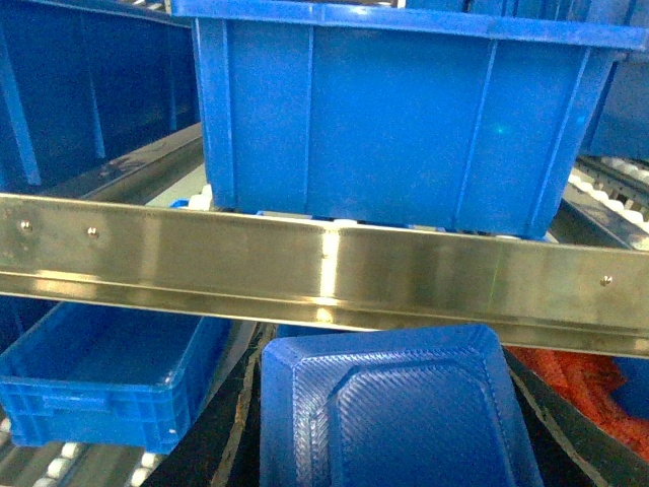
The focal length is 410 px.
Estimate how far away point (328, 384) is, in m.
0.07
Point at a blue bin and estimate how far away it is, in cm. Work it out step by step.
Location: (368, 114)
Edge pixels: (200, 99), (583, 132)
Size in the image = sqrt((583 - 200)**2 + (132 - 99)**2) = 384 px
Physical size ~ 30.8 cm
Distance from the camera = focal length * physical size / size in the image = 410 * 30.8 / 384 = 32.9 cm
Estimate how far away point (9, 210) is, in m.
0.32
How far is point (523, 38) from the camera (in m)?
0.28
